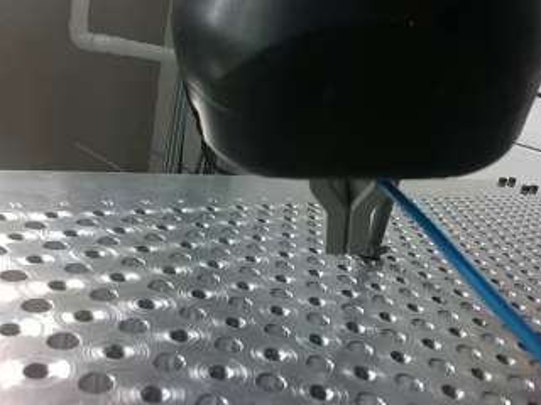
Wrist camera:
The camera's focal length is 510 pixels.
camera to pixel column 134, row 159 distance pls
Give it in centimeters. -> 268.3
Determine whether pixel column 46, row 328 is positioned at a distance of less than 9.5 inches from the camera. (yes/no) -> Yes.
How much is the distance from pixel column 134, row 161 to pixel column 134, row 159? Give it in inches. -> 0.3
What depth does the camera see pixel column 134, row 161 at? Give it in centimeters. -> 268.5
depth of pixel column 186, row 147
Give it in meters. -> 2.083
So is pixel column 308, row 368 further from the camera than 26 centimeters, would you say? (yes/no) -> No.
